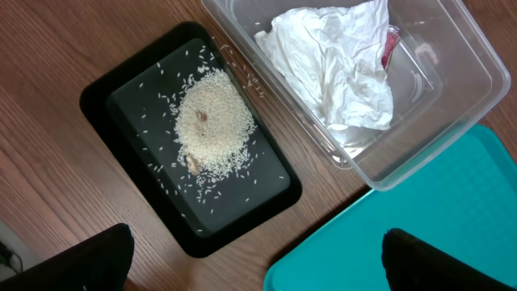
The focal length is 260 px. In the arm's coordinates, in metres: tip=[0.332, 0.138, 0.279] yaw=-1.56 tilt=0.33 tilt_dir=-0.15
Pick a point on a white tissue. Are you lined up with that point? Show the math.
White tissue: at (321, 45)
Where the gripper would land: (248, 143)
Offset right in the picture ≈ 0.089 m
Offset up in the picture ≈ 0.127 m
Picture right, in the arm's axes = (cos(yaw), sin(yaw)) = (cos(-1.56), sin(-1.56)) = (0.011, -1.000)
Picture up, in the arm's axes = (-sin(yaw), cos(yaw)) = (1.000, 0.011)
Move = offset right × picture right + offset up × picture up = 0.089 × (0.011, -1.000) + 0.127 × (1.000, 0.011) = (0.128, -0.088) m
New position = tip + move = (0.332, 0.138) + (0.128, -0.088) = (0.460, 0.050) m
Length of the move = √(0.128² + (-0.088)²) = 0.155 m
Lined up (within 0.02 m)? 0.155 ≥ 0.02, so no
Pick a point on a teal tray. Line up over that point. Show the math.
Teal tray: at (451, 205)
Where the gripper would land: (248, 143)
Offset right in the picture ≈ 0.315 m
Offset up in the picture ≈ -0.094 m
Picture right, in the arm's axes = (cos(yaw), sin(yaw)) = (cos(-1.56), sin(-1.56)) = (0.011, -1.000)
Picture up, in the arm's axes = (-sin(yaw), cos(yaw)) = (1.000, 0.011)
Move = offset right × picture right + offset up × picture up = 0.315 × (0.011, -1.000) + (-0.094) × (1.000, 0.011) = (-0.091, -0.316) m
New position = tip + move = (0.332, 0.138) + (-0.091, -0.316) = (0.241, -0.178) m
Length of the move = √((-0.091)² + (-0.316)²) = 0.329 m
Lined up before moving (within 0.02 m)? 0.329 ≥ 0.02, so no
